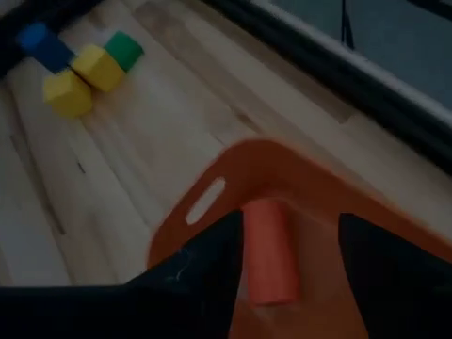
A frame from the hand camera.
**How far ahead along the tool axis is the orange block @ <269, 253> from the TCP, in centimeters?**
~6 centimeters

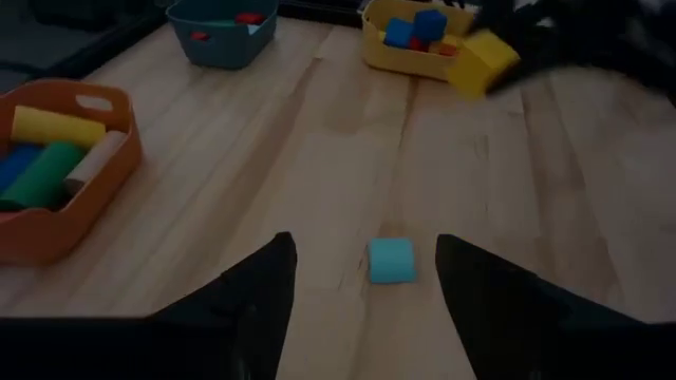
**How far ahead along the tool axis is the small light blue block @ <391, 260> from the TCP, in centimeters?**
~12 centimeters

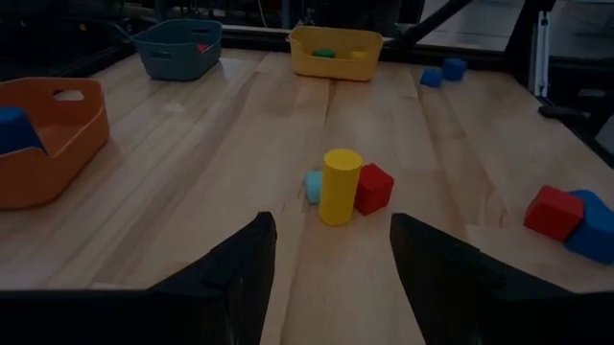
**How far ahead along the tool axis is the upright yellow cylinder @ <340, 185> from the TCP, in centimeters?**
~12 centimeters

